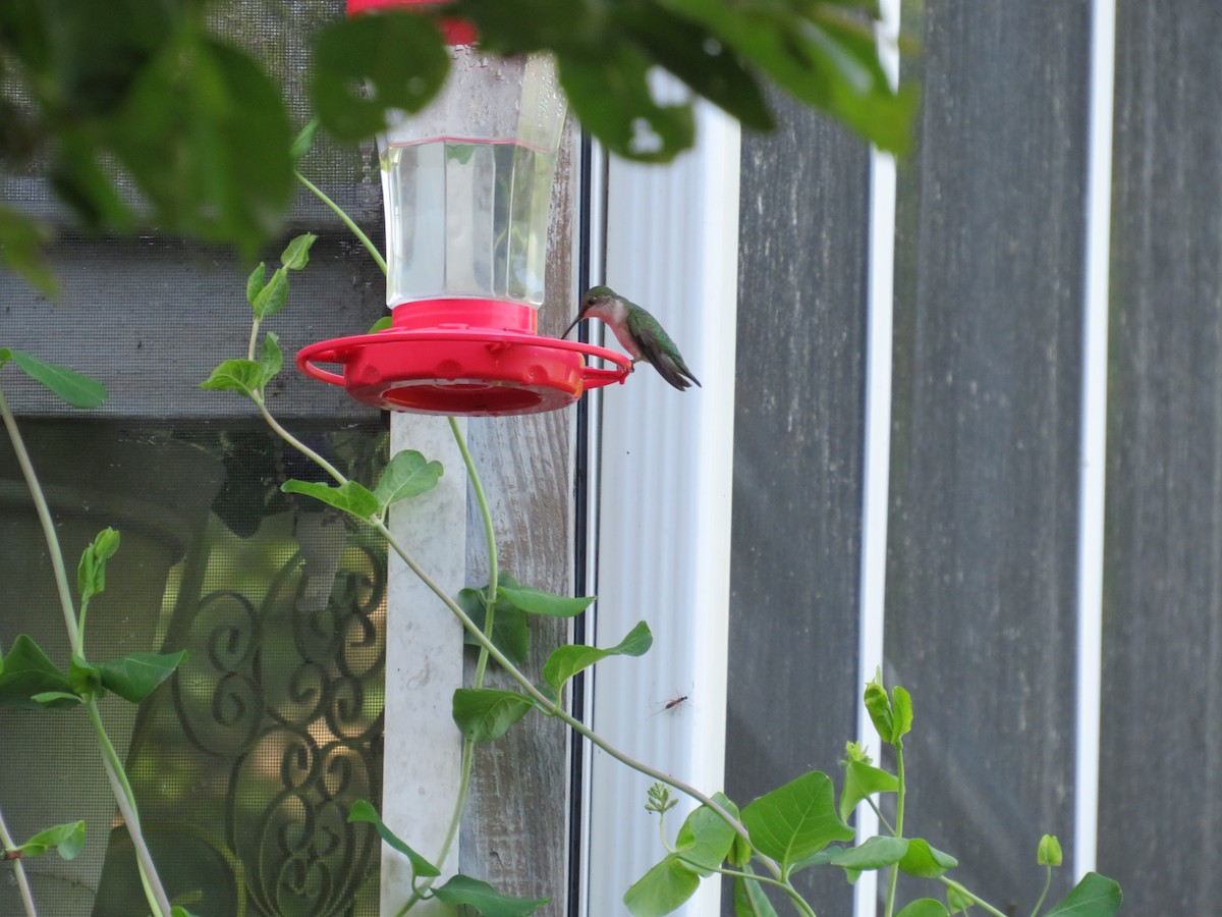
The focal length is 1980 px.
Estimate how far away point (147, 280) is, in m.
1.160
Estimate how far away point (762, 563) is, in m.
1.328
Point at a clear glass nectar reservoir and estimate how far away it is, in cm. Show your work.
Pixel: (473, 182)
Opposite edges: (444, 298), (507, 60)
Size in pixels = sqrt((507 - 444)**2 + (298 - 60)**2) = 246 px
Actual size ~ 13.6 cm
Distance from the camera = focal length * actual size / size in pixels = 1980 * 13.6 / 246 = 109.5 cm
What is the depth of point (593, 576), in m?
1.234
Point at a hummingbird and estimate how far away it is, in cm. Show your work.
Pixel: (635, 334)
Opposite edges: (586, 293), (699, 384)
Size in pixels = sqrt((699 - 586)**2 + (384 - 293)**2) = 145 px
Actual size ~ 8.5 cm
Distance from the camera = focal length * actual size / size in pixels = 1980 * 8.5 / 145 = 116.1 cm
